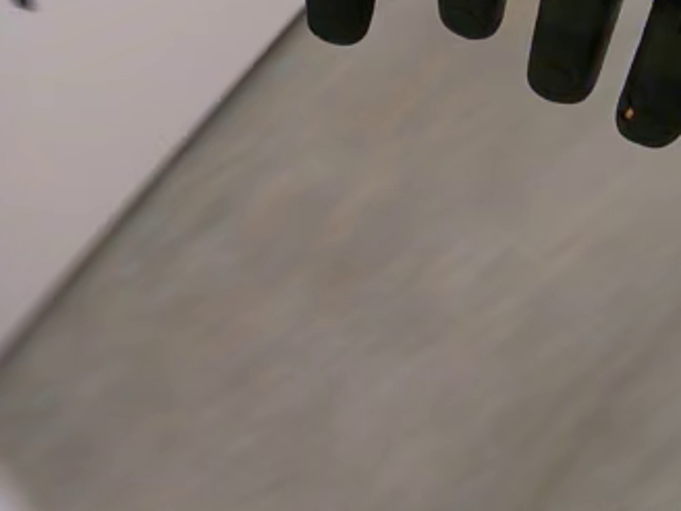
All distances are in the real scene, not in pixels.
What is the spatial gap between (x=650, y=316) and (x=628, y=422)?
0.091m

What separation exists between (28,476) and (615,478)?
0.589 m

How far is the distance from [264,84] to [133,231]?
235 mm

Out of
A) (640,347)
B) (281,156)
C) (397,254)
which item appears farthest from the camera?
(281,156)

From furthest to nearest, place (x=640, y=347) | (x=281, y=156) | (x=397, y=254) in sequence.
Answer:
1. (x=281, y=156)
2. (x=397, y=254)
3. (x=640, y=347)

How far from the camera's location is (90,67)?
34.49 inches

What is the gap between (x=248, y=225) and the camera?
89.1 centimetres

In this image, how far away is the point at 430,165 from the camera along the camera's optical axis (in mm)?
830

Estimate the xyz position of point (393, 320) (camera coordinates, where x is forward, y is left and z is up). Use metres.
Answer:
(0.752, -0.048, -0.061)

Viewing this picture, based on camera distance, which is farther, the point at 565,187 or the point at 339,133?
the point at 339,133

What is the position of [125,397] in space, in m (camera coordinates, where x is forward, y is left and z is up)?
(0.839, 0.224, -0.149)

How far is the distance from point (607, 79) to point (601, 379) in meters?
0.303

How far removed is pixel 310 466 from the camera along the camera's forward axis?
709 millimetres

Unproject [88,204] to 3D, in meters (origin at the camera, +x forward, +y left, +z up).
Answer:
(0.943, 0.291, 0.058)

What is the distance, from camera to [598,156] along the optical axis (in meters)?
0.755

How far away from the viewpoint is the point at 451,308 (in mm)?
734

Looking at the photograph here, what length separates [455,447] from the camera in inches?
26.20

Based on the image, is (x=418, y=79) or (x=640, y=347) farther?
(x=418, y=79)

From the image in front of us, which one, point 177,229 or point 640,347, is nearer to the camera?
point 640,347

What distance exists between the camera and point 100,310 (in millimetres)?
919

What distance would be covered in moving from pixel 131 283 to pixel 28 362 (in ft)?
0.507

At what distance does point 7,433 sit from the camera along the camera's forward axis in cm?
88.3

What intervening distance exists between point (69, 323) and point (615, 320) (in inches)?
23.45
